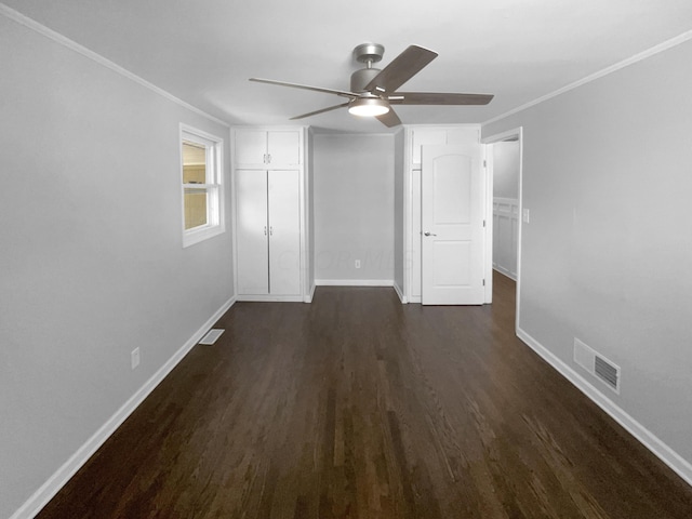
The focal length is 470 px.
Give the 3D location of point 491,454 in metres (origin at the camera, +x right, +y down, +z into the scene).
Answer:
(0.78, 1.04, 2.51)

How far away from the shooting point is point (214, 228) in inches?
204

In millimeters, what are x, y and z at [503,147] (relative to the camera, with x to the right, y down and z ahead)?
(2579, -1835, 7695)

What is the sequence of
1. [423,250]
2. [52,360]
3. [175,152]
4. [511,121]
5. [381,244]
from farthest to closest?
[381,244], [423,250], [511,121], [175,152], [52,360]

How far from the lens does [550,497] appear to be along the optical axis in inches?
84.3

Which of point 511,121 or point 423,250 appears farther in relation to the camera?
point 423,250

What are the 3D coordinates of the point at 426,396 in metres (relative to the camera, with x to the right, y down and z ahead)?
(0.55, 0.94, 3.23)

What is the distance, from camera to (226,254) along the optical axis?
18.1 ft

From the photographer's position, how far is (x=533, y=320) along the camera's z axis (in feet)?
13.7

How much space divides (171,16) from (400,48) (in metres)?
1.12

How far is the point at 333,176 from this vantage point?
6.62 m

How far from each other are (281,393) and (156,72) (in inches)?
89.6

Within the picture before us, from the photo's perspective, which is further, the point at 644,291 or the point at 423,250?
the point at 423,250

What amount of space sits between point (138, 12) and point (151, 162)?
1.52m

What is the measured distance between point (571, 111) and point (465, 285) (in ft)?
8.80

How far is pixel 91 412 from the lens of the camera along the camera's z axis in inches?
99.7

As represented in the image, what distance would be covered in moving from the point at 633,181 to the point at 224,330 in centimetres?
372

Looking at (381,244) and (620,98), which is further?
(381,244)

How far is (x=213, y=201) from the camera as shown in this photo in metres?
5.32

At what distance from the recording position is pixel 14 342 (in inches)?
77.4

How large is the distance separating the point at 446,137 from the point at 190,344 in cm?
366

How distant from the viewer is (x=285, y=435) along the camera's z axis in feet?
8.90

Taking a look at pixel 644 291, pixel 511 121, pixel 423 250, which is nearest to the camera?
pixel 644 291
